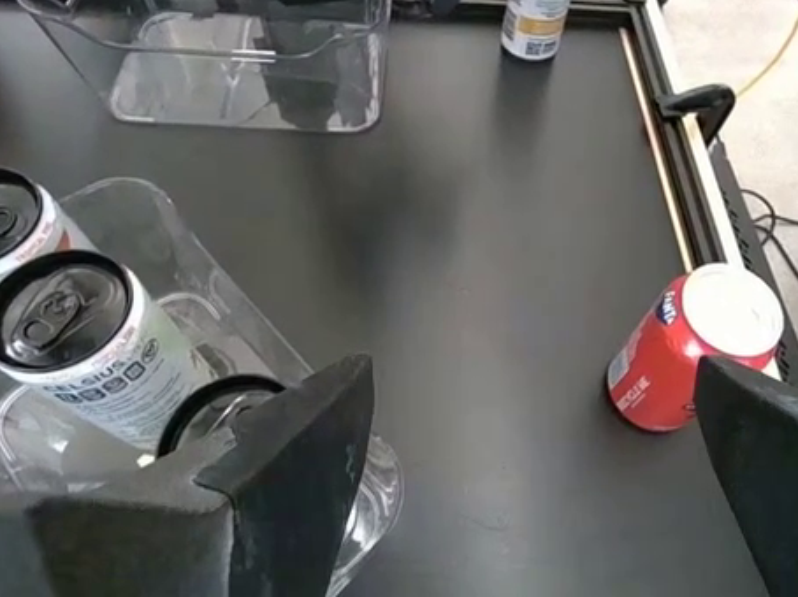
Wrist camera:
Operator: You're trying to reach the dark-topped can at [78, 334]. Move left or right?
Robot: Left, as far as I can tell.
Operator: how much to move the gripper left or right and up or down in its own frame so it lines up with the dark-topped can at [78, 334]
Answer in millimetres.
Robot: Go 167 millimetres to the left and 40 millimetres down.
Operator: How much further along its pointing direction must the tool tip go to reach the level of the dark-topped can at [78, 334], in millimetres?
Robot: Approximately 102 millimetres.
